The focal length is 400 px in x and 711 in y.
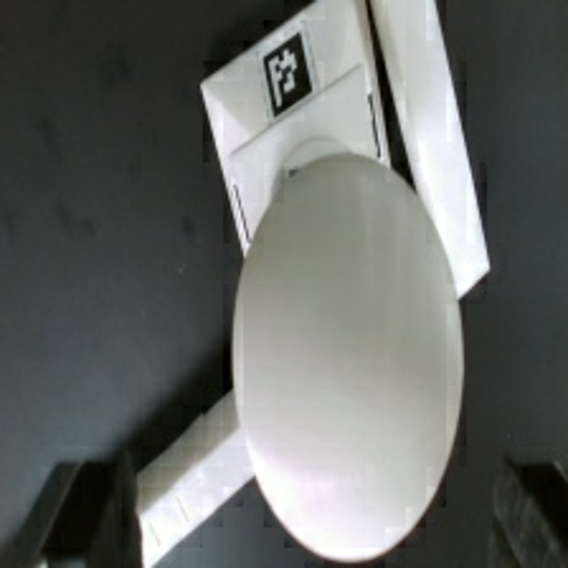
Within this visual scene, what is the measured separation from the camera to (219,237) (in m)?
0.231

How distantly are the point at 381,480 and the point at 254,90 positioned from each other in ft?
0.444

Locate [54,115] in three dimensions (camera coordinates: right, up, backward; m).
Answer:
(-0.124, 0.049, -0.213)

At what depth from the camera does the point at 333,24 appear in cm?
19.3

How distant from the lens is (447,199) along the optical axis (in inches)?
7.83

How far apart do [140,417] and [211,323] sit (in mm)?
59

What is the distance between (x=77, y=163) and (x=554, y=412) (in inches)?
11.97

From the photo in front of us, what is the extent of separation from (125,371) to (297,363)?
7.12 inches

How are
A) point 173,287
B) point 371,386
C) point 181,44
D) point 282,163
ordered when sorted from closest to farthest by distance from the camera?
point 371,386 → point 282,163 → point 181,44 → point 173,287

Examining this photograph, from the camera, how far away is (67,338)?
0.241m

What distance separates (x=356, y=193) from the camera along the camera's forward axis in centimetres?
10.0

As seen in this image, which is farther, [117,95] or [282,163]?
[117,95]

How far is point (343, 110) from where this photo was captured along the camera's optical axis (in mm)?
155

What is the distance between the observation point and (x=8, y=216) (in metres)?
0.224

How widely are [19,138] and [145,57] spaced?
74 millimetres

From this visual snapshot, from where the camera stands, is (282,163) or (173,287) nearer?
(282,163)

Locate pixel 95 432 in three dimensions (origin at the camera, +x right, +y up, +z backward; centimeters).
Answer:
(-12.2, -5.4, -25.5)

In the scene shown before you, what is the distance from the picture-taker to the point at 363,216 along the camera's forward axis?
10.0 centimetres

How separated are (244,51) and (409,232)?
13.6 cm

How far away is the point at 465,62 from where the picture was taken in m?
0.214

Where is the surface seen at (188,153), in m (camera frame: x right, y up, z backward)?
(-0.054, 0.039, -0.220)

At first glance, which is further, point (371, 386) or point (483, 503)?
point (483, 503)

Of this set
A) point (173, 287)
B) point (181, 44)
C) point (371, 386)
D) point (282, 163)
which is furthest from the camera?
point (173, 287)
